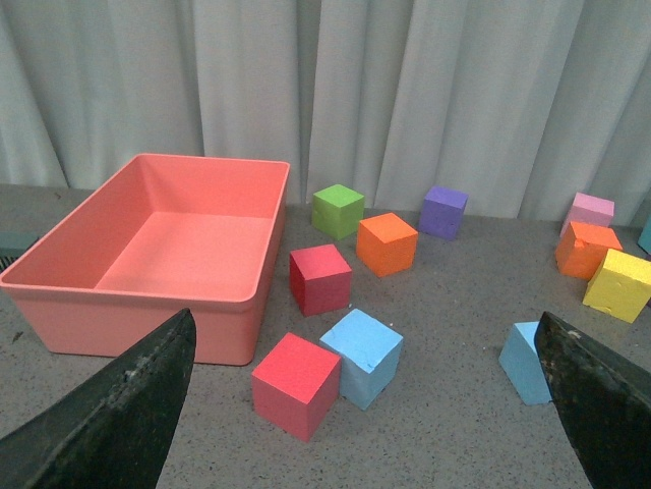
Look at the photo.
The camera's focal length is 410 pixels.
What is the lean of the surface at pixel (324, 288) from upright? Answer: 1°
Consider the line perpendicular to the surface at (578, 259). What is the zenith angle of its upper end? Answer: 86°
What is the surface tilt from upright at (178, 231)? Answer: 89°
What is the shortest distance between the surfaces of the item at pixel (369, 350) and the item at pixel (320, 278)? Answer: 7 centimeters
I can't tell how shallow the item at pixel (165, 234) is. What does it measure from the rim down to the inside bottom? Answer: 10 centimeters
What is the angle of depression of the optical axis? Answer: 33°
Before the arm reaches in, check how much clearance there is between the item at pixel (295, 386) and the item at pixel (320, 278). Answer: 9 centimeters
